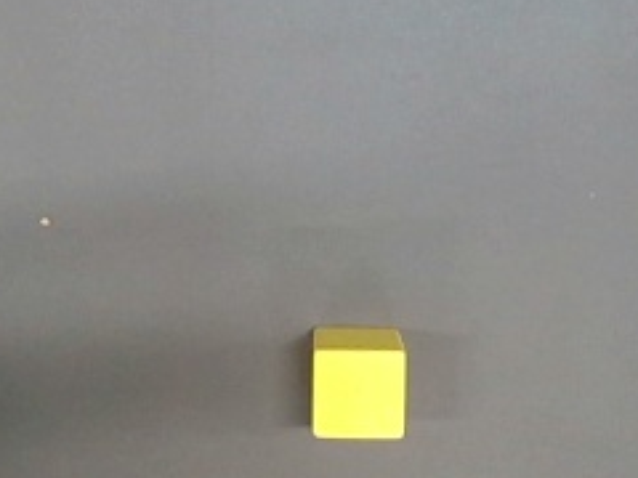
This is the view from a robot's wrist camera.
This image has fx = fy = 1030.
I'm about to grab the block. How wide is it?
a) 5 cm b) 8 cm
a
